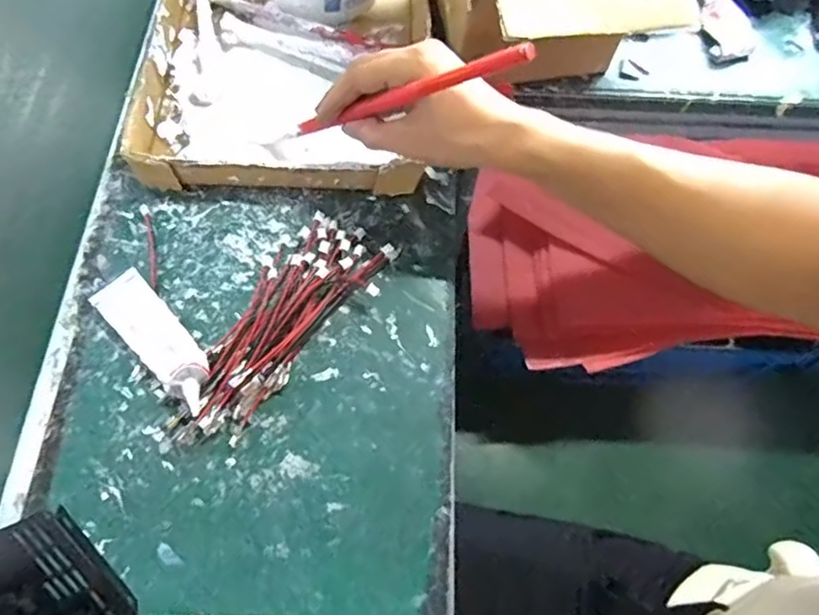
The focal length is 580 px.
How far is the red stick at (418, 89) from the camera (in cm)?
35.6
